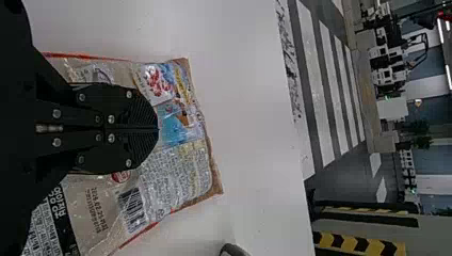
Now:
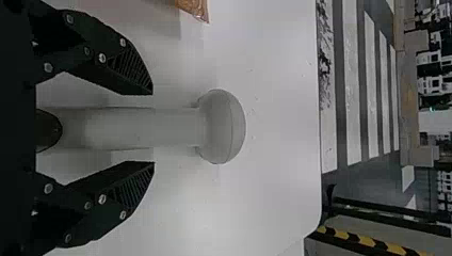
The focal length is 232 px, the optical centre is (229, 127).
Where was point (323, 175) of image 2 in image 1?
[306, 182]
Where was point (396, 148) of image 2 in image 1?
[362, 139]
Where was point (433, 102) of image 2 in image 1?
[387, 91]
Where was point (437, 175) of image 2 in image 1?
[399, 154]
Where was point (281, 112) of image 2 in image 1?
[278, 207]
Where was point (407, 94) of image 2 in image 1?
[365, 87]
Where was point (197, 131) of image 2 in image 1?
out of view
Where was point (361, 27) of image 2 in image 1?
[318, 34]
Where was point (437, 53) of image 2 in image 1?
[384, 47]
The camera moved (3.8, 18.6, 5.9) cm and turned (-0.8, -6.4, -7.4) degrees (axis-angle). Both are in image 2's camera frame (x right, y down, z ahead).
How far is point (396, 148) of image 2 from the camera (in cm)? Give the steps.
Match in image 1: (362, 139)
Lens distortion: small
With the camera's turn undone = (362, 139) rotated by (0.8, 6.4, 7.4) degrees = (396, 157)
Disparity in y = 157 − 148 = 9 px, too small to triangulate
Estimated depth ≈ 485.7 cm
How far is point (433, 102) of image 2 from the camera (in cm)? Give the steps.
Match in image 1: (387, 91)
Lens distortion: small
With the camera's turn undone = (387, 91) rotated by (0.8, 6.4, 7.4) degrees = (433, 109)
Disparity in y = 109 − 102 = 7 px, too small to triangulate
Estimated depth ≈ 752.6 cm
